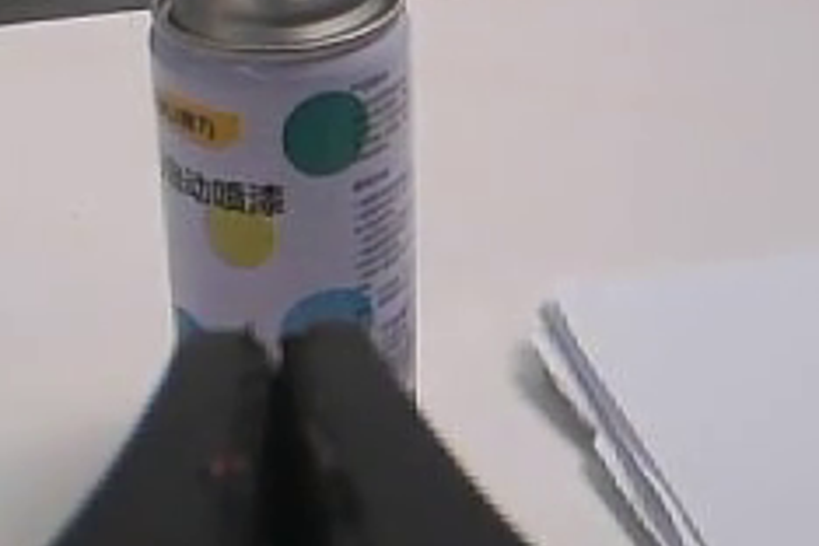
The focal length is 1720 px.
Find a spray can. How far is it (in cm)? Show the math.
Pixel: (285, 180)
Edges: (160, 128), (412, 122)
Apparent size = √((412 − 160)² + (128 − 122)²) = 252 px
True size ≈ 5.8 cm
Distance from the camera = focal length × true size ÷ apparent size = 1720 × 5.8 ÷ 252 = 39.6 cm
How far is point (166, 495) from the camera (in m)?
0.098
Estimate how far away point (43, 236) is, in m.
0.552
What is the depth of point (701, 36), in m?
0.654
